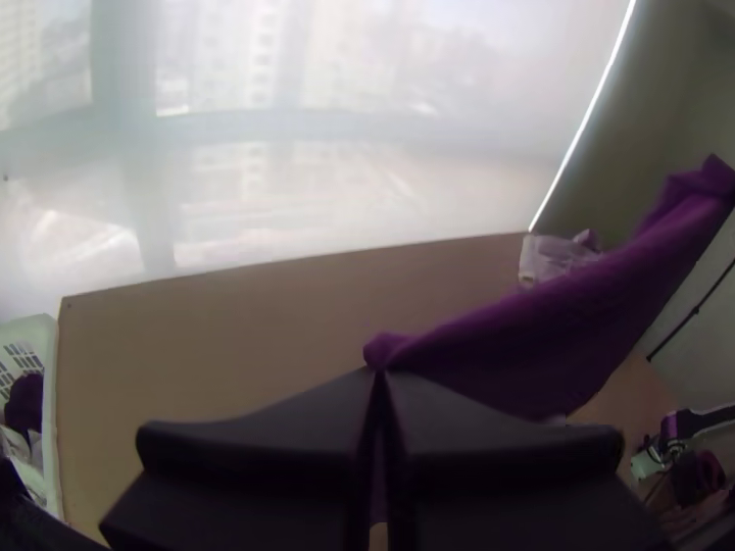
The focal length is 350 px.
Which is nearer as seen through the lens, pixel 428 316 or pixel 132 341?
pixel 132 341

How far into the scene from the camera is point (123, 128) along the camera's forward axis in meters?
0.517

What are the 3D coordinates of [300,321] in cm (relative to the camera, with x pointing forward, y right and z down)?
(57.5, -11.1, 7.7)

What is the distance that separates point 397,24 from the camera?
0.608 metres

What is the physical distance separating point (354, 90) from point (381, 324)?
0.499 metres

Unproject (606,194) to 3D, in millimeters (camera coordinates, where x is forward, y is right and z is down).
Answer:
(1046, 870, -302)

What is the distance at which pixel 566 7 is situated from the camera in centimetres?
65.5

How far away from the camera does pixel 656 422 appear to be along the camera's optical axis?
1.750 ft

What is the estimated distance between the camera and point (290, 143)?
725 mm

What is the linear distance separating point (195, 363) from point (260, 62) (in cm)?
55.1

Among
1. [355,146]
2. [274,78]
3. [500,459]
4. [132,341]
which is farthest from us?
[355,146]

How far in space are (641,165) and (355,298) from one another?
107.9 centimetres

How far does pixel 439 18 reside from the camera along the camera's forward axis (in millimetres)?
622

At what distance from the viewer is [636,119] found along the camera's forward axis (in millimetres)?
848

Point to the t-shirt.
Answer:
(567, 317)

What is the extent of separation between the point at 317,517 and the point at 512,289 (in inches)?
31.33

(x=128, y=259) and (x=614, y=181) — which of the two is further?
(x=614, y=181)

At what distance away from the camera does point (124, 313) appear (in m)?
0.498
